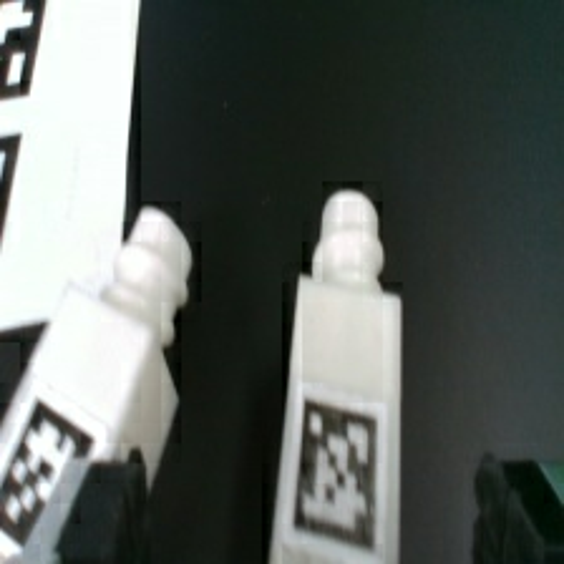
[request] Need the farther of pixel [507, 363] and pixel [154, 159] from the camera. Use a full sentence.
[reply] Of pixel [507, 363] and pixel [154, 159], the one farther from the camera is pixel [154, 159].
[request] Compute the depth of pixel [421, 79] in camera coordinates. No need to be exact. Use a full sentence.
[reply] From the viewpoint of this photo, pixel [421, 79] is 189mm away.
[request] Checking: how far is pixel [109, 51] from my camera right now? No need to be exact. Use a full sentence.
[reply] The camera is separated from pixel [109, 51] by 198mm.
